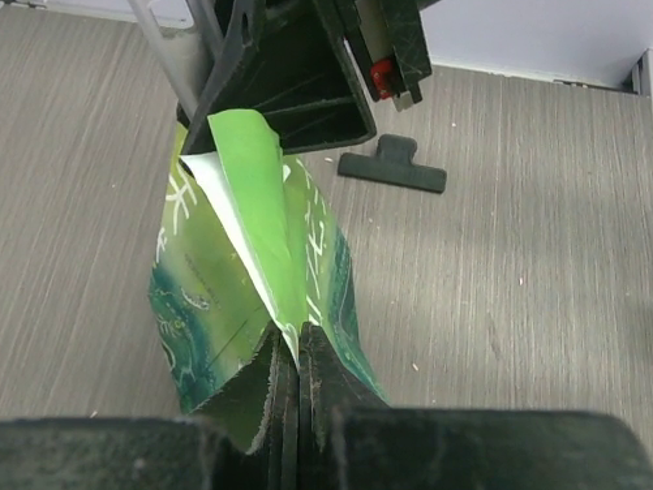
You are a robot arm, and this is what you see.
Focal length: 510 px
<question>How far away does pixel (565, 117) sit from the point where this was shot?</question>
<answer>532 millimeters or so.</answer>
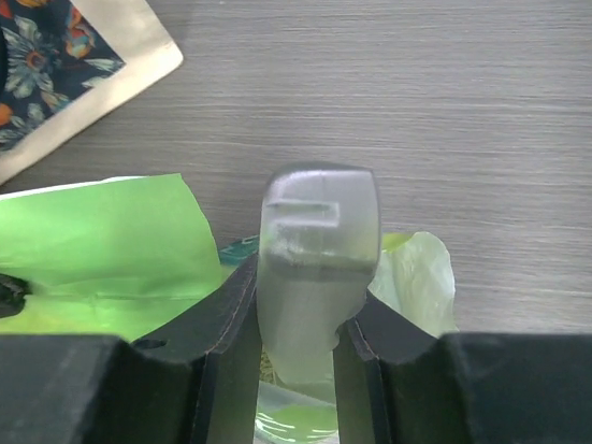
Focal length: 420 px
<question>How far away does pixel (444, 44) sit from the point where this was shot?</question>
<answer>428 millimeters or so.</answer>
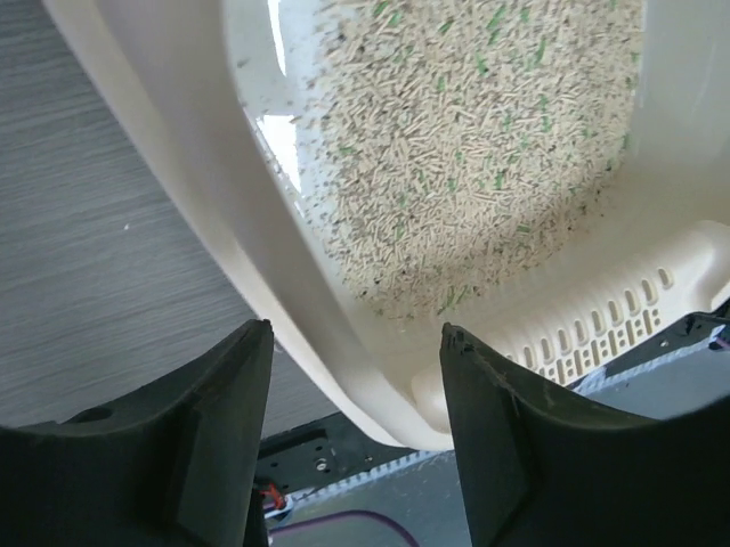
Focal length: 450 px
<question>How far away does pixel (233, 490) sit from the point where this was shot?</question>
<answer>104 millimeters or so.</answer>
